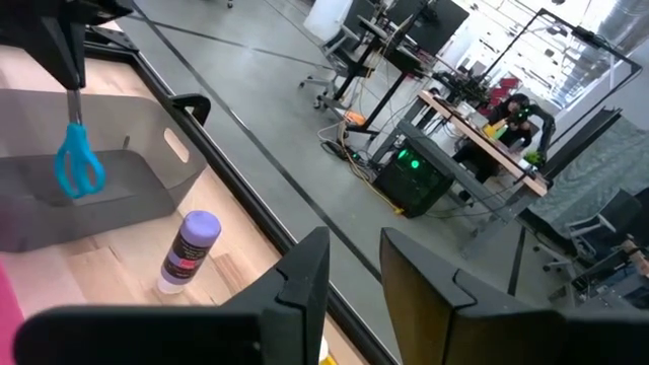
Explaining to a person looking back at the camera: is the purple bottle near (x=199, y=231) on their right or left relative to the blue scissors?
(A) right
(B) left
B

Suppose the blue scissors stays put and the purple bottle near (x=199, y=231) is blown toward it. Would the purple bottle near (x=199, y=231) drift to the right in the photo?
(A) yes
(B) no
B

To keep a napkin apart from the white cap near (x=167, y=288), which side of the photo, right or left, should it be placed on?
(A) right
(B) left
A

